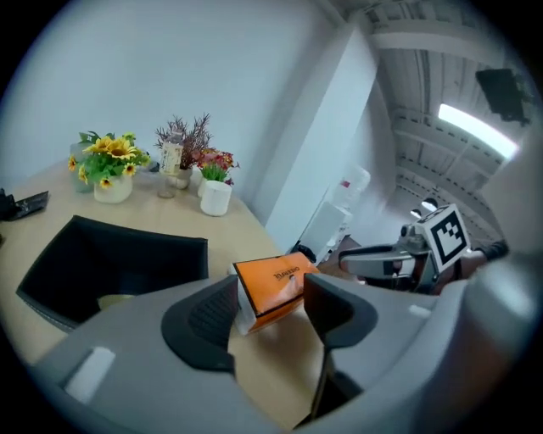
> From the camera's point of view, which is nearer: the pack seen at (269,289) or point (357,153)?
pack seen at (269,289)
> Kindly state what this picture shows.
The picture shows a gripper at an orange and white package on a table that also holds a black bin and potted flowers.
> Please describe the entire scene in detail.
A gripper with dark fingers is positioned around an orange and white package above a light wooden table. A black open-topped bin stands on the left side of the table, with several potted flower arrangements behind it. To the right, another mechanical device bearing a black and white square marker is visible beneath a white ceiling with a bright light.
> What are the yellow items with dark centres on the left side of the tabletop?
They are yellow flowers resembling sunflowers, arranged in a white pot.
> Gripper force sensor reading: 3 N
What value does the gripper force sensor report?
3 N.
